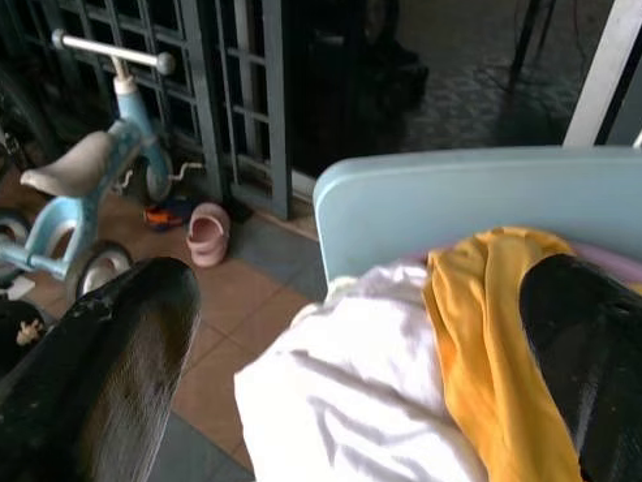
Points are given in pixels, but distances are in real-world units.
**Question:** How far is the spot at pixel (x=48, y=1) away from the spot at pixel (x=375, y=412)?
**Answer:** Roughly 148cm.

**Question:** What's the distance from my viewpoint to the white cloth at (x=353, y=429)?
**Answer:** Roughly 28cm.

**Question:** Farther one, the spot at pixel (x=149, y=272) or the spot at pixel (x=375, y=412)?
**Answer:** The spot at pixel (x=375, y=412).

**Question:** Depth comparison between the spot at pixel (x=590, y=226) and the spot at pixel (x=48, y=1): which is farther?
**Answer:** The spot at pixel (x=48, y=1).

